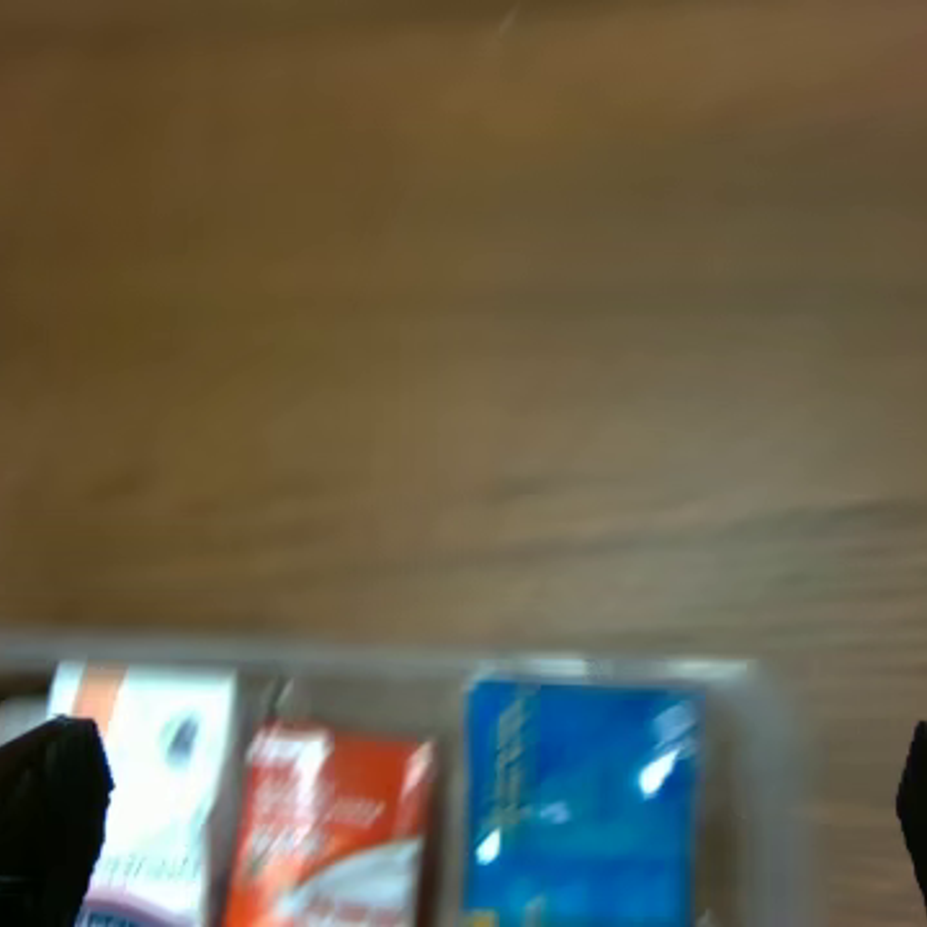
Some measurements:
What forward advance puts the fingertips level with the blue packet? Answer in centimeters. Leave out the unit. -> 15.5
which way to nudge the arm for the blue packet, left or right -> right
